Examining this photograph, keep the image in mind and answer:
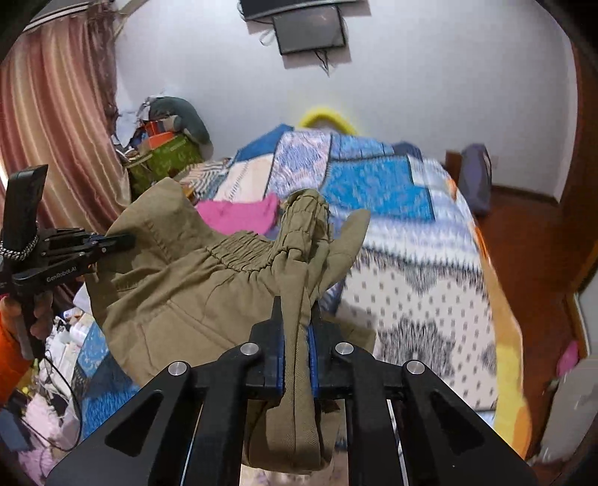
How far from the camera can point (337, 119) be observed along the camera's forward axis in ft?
4.264

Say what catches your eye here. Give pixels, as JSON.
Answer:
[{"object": "elastic waistband", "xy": [239, 250]}, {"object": "monitor", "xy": [310, 29]}]

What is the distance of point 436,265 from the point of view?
0.301 meters

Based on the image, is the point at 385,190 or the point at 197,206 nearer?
the point at 385,190

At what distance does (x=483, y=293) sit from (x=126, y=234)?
0.470 meters

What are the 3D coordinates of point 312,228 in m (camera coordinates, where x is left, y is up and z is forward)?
(-0.014, 0.013, 0.154)

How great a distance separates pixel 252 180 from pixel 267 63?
3.544ft

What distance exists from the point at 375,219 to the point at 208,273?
1.012ft

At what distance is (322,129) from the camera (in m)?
1.372

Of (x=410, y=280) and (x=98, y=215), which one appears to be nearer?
(x=410, y=280)

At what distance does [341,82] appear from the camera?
1.124 metres

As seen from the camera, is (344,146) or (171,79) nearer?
(344,146)

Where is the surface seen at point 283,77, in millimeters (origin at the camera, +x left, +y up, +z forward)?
(56, 1090, 1185)

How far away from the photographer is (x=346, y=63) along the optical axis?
1.026 meters

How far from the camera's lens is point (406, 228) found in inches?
14.75

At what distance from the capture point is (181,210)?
0.248m

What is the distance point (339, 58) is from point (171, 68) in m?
1.269

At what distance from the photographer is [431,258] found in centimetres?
31.3
